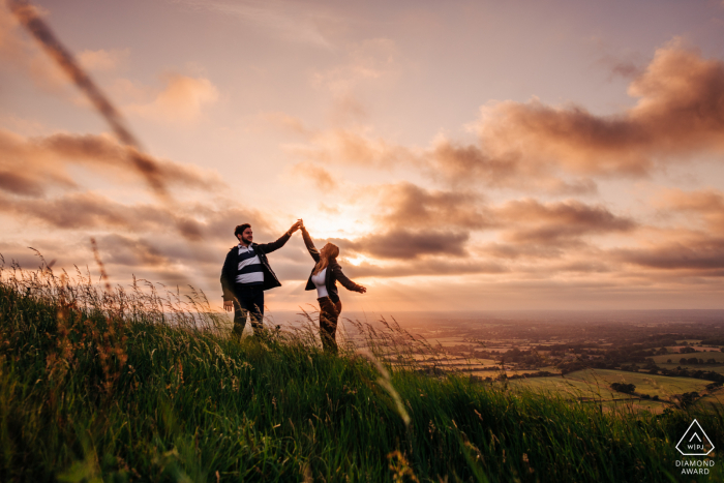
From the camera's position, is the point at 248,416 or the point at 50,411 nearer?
the point at 50,411

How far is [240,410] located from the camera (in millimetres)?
3062

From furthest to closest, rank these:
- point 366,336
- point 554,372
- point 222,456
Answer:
point 366,336, point 554,372, point 222,456

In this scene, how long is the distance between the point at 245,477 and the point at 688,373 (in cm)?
2884

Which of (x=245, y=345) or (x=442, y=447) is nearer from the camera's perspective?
(x=442, y=447)

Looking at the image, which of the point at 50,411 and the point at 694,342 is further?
the point at 694,342

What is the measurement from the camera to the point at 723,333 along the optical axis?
6581cm

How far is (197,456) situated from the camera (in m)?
2.04

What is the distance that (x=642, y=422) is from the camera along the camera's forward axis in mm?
3500

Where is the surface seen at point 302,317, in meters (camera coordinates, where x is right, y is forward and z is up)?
(-0.99, 5.45, -1.26)

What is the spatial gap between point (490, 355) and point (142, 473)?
367 centimetres

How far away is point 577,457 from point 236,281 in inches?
275

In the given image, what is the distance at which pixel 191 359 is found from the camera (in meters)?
3.86

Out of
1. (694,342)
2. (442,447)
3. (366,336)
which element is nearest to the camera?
(442,447)

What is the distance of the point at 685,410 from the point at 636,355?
35.3 metres

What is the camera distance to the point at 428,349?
4.47 metres

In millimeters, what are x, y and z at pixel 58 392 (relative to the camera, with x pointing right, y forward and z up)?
(-2344, 2527, -1166)

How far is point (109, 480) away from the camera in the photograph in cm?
175

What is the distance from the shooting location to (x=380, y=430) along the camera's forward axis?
285cm

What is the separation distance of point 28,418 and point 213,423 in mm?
1115

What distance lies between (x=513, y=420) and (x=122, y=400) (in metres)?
3.48

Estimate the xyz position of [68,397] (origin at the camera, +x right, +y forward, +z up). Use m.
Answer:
(-2.17, 2.42, -1.16)

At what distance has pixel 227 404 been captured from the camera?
3.02 m
